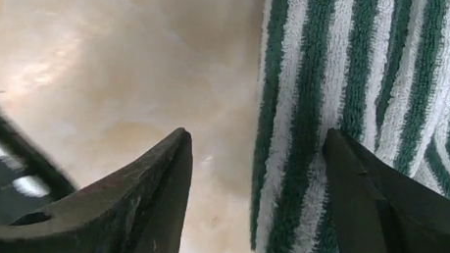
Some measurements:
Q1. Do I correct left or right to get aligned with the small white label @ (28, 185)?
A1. From what I can see, left.

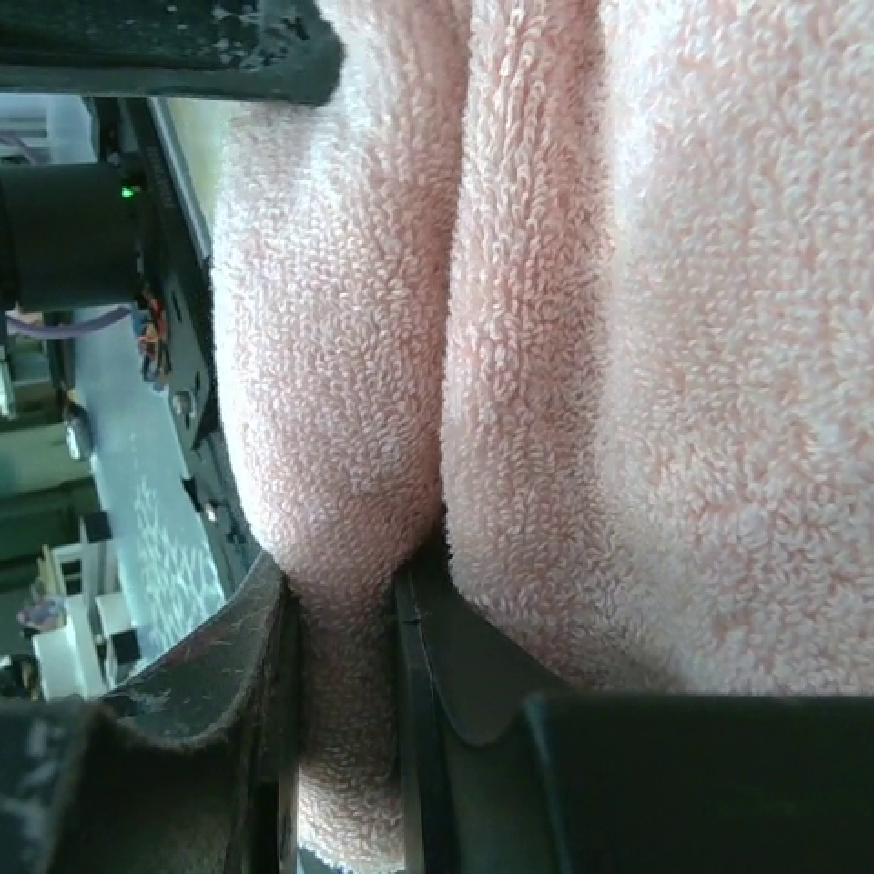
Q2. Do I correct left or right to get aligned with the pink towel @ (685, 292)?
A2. From what I can see, right.

